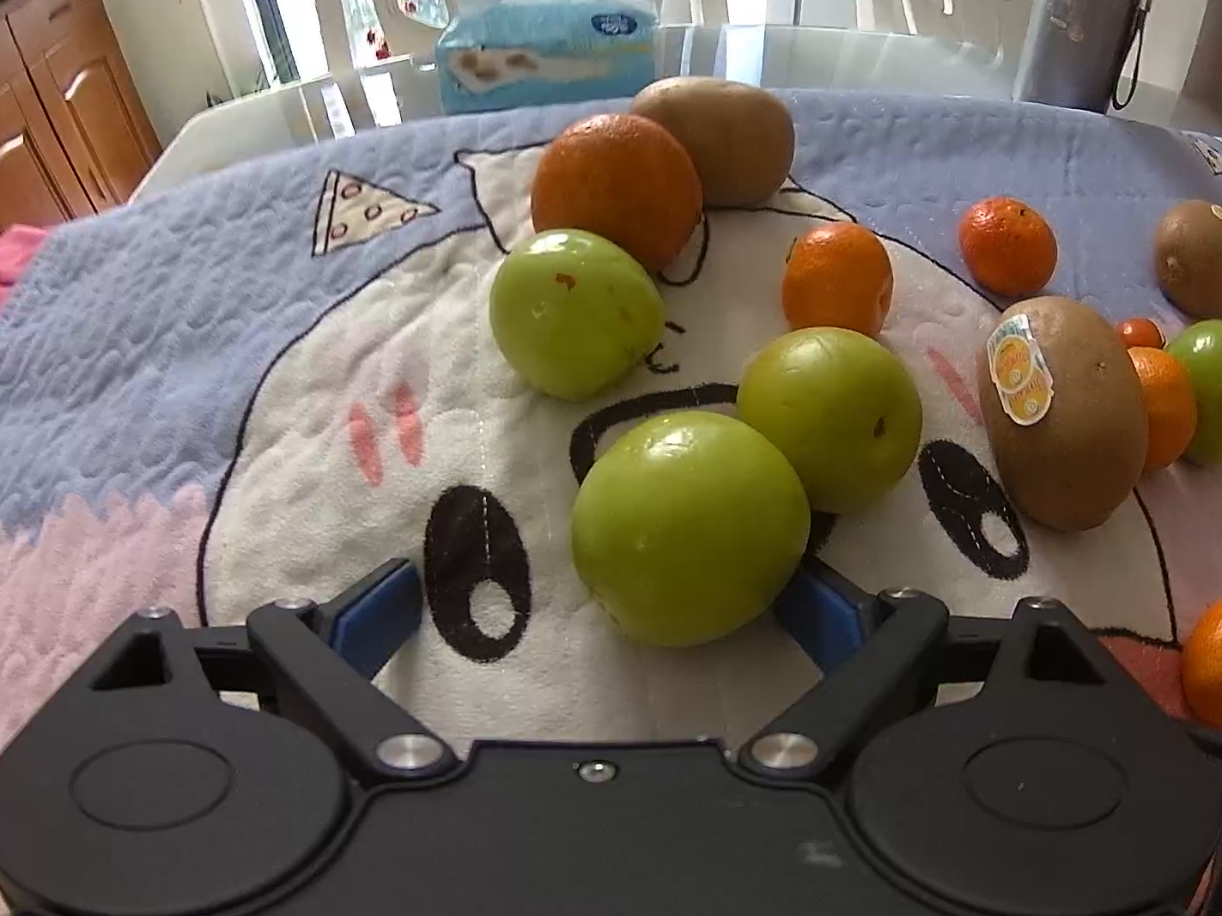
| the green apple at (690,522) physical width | 4.8 cm. |
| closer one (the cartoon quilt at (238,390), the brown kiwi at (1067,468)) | The brown kiwi. |
